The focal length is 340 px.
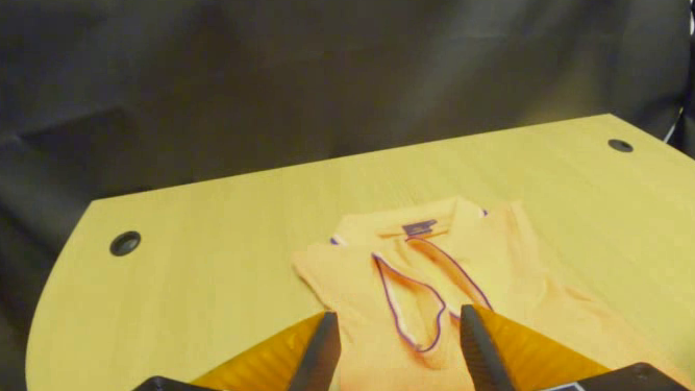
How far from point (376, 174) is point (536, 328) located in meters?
0.321

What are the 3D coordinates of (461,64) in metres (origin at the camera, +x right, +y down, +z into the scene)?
(0.180, -0.240, 0.475)

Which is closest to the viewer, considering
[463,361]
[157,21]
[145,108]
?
[463,361]

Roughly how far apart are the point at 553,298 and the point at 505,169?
258 mm

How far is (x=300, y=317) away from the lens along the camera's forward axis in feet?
0.960

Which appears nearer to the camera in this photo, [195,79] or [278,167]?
[195,79]

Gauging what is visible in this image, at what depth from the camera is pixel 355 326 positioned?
0.271 metres

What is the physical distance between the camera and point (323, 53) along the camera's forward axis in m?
0.432

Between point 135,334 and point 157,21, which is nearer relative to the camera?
point 135,334

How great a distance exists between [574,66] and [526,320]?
22.32 inches

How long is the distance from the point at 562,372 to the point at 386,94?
482 millimetres

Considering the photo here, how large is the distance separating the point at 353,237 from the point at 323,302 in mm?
95

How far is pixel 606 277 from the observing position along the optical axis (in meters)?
0.268

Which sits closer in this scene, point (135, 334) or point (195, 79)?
point (135, 334)

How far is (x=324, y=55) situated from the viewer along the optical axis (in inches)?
17.11

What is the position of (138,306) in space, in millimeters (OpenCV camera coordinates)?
(-242, 146, 306)

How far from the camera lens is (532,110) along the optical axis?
1.819ft

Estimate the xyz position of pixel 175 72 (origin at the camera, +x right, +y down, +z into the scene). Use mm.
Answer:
(-254, -191, 404)

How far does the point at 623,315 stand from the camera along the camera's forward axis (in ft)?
0.737

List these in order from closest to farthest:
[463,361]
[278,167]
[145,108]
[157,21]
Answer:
[463,361]
[157,21]
[145,108]
[278,167]

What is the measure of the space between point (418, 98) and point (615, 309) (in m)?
0.441

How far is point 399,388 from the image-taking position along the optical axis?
219 mm

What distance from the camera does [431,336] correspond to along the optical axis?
249 mm
